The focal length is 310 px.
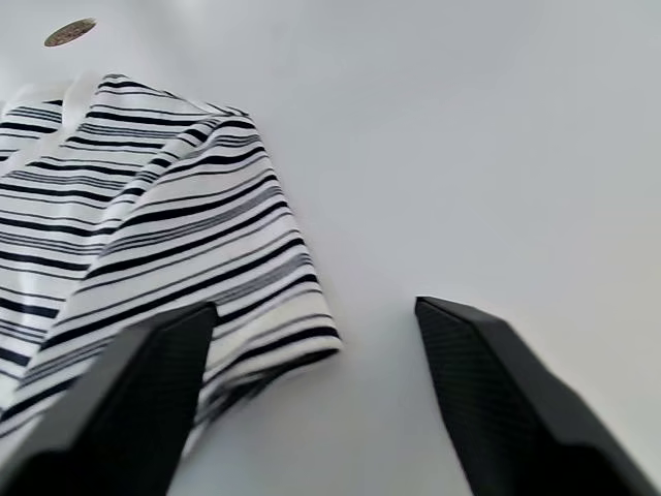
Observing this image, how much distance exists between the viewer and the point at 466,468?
0.074 m

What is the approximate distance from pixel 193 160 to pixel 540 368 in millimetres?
152

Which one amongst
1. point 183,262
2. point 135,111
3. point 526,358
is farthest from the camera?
point 135,111

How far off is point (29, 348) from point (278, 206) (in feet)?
0.349

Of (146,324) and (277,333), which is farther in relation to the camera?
(277,333)

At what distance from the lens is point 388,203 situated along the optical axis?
124 mm

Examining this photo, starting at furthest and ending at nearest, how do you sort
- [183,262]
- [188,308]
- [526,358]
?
[183,262], [188,308], [526,358]

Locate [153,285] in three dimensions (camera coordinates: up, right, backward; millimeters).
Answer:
(-5, -64, -116)

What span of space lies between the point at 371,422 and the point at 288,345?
0.108ft

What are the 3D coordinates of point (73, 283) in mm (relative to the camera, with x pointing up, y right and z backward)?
(-4, -101, -125)

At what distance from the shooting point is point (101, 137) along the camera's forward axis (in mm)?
172

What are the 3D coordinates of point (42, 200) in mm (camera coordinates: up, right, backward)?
(35, -140, -153)

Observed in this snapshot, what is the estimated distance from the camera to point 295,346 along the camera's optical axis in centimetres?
9.9

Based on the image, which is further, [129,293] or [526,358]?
[129,293]

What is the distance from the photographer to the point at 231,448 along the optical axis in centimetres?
9.0

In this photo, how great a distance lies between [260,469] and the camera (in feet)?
0.283

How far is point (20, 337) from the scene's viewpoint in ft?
0.385

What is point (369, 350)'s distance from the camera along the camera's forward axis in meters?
0.096

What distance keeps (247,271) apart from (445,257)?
0.072 m

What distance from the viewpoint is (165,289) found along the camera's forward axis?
0.379ft

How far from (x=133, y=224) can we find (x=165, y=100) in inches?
3.73

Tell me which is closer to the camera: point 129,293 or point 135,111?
point 129,293
